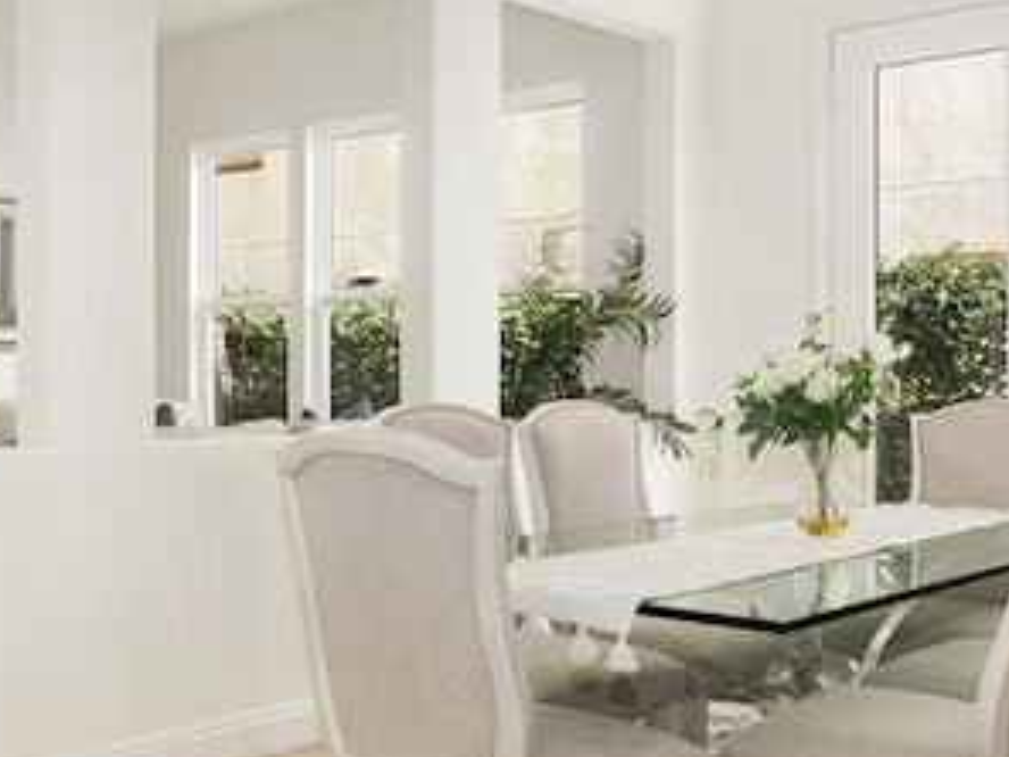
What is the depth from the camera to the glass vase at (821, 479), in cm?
325.8
